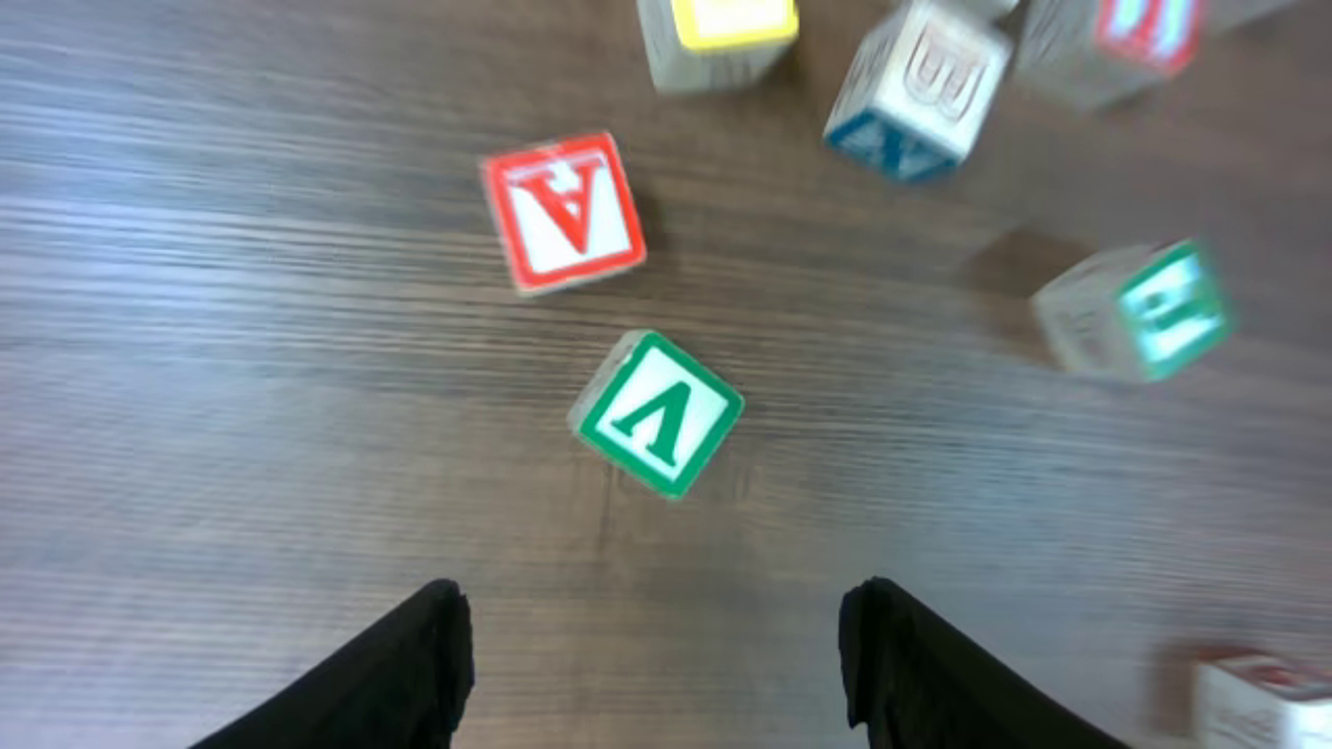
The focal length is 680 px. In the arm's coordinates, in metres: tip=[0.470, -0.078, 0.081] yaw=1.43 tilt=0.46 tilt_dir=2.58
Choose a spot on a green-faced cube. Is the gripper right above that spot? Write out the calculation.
Green-faced cube: pixel (654, 415)
Spot straight below the gripper: (597, 487)
Error right in the picture ≈ 0.010 m
Error up in the picture ≈ 0.023 m
Picture right, in the arm's axes = (cos(yaw), sin(yaw)) = (cos(1.43), sin(1.43)) = (0.140, 0.990)
Picture up, in the arm's axes = (-sin(yaw), cos(yaw)) = (-0.990, 0.140)
Move = error right × picture right + error up × picture up = 0.010 × (0.140, 0.990) + 0.023 × (-0.990, 0.140) = (-0.021, 0.013) m
Target = tip + move = (0.470, -0.078) + (-0.021, 0.013) = (0.449, -0.065) m
Distance to move = √((-0.021)² + 0.013²) = 0.025 m
Lined up (within 0.02 m)? 0.025 ≥ 0.02, so no
